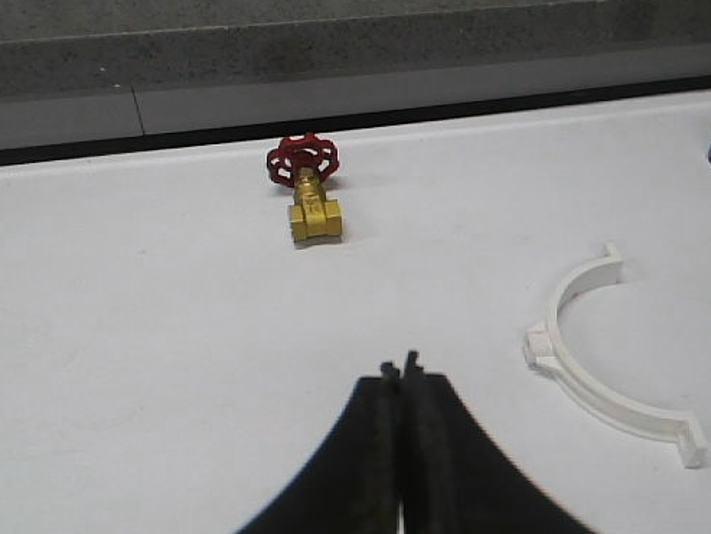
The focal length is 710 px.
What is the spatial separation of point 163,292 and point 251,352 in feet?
0.259

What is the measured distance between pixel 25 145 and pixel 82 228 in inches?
4.02

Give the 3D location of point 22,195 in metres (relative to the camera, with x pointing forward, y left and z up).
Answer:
(0.527, 0.239, 0.051)

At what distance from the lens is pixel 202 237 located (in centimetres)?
49.2

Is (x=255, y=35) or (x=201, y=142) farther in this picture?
(x=201, y=142)

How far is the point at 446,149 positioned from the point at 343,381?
0.241 metres

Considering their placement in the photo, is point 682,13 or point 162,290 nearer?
point 162,290

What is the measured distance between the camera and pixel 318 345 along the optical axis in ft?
1.381

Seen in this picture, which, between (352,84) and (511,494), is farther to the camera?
(352,84)

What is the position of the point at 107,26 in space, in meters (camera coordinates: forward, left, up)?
(0.504, 0.171, 0.167)

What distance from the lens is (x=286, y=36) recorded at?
0.517 m

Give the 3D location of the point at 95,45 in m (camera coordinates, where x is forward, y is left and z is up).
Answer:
(0.498, 0.177, 0.152)

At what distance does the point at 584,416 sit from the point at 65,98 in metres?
0.416

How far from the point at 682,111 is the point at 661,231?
169 millimetres

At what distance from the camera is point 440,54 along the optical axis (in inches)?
21.56

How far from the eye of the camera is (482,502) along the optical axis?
0.079 metres

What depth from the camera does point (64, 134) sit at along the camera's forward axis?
0.549 meters

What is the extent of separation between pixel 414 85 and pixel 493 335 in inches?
9.61

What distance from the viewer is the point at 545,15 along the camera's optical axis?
53.8 centimetres

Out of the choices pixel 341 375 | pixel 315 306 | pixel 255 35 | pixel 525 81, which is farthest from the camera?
pixel 525 81

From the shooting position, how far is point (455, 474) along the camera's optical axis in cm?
8.6

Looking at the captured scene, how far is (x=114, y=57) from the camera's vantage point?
50.6 cm

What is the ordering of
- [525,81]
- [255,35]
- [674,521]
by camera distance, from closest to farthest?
[674,521], [255,35], [525,81]
